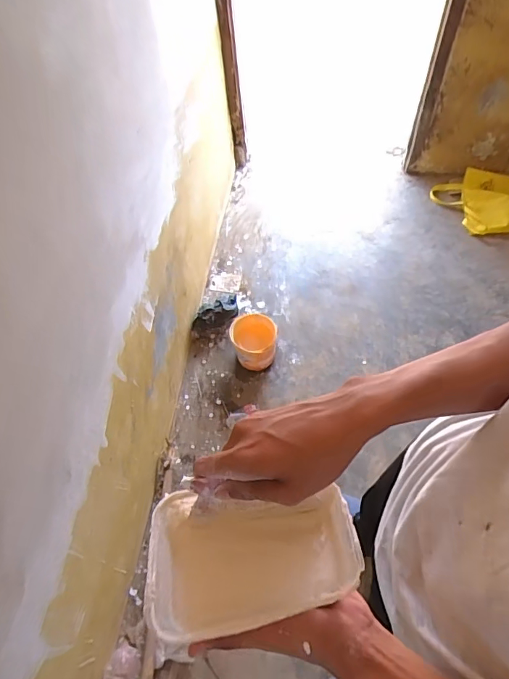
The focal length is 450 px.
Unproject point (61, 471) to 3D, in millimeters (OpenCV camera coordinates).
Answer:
(-386, 265, 894)

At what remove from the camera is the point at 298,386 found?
162.1 centimetres

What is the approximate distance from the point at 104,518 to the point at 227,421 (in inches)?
20.66

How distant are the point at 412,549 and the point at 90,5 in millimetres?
986

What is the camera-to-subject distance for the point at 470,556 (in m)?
0.339

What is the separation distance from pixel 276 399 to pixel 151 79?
1.046 meters

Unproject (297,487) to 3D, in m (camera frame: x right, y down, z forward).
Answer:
(0.032, 0.111, 0.334)

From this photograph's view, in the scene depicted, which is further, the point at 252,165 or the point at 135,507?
the point at 252,165

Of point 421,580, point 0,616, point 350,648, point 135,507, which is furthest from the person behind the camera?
point 135,507

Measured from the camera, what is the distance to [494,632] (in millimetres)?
312

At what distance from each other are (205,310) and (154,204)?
503 millimetres

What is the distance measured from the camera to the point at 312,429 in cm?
33.0

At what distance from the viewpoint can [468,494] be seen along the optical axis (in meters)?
0.354

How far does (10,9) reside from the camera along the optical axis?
610 mm

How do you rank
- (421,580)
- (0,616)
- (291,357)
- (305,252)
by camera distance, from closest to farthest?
(421,580) → (0,616) → (291,357) → (305,252)

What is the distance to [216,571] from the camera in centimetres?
39.3

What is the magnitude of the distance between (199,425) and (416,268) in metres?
1.050

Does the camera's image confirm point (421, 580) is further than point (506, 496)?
Yes

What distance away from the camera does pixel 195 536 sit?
1.338ft

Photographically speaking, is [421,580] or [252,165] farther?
[252,165]

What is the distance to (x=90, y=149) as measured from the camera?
0.870 metres

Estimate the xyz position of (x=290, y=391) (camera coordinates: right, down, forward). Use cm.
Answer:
(13.0, 18.8, 161.9)

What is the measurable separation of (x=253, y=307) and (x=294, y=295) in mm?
163
